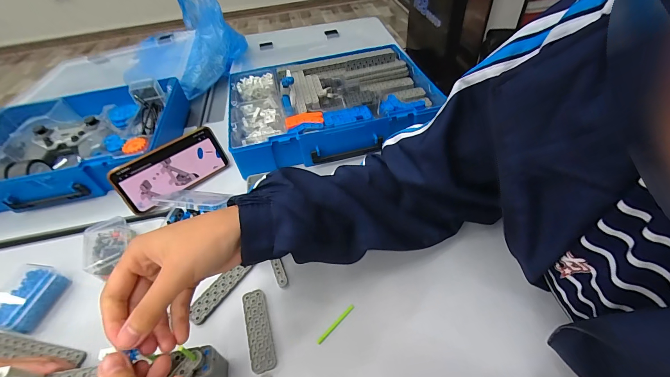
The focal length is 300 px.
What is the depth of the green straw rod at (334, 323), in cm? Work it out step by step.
Edge pixels: (353, 305), (317, 343)
Physical span ≈ 5.9 cm
Span in the image = √((353 - 317)² + (343 - 305)²) = 52 px
Depth = focal length · physical span / span in the image = 300 · 5.9 / 52 = 34.0 cm
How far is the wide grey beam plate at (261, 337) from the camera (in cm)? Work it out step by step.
Edge pixels: (252, 291), (265, 372)
Physical span ≈ 9.1 cm
Span in the image = √((265 - 252)² + (372 - 291)²) = 82 px
Depth = focal length · physical span / span in the image = 300 · 9.1 / 82 = 33.3 cm
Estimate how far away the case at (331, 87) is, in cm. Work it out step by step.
Edge pixels: (228, 135), (444, 94)
Physical span ≈ 41.8 cm
Span in the image = √((444 - 228)² + (135 - 94)²) = 220 px
Depth = focal length · physical span / span in the image = 300 · 41.8 / 220 = 57.0 cm
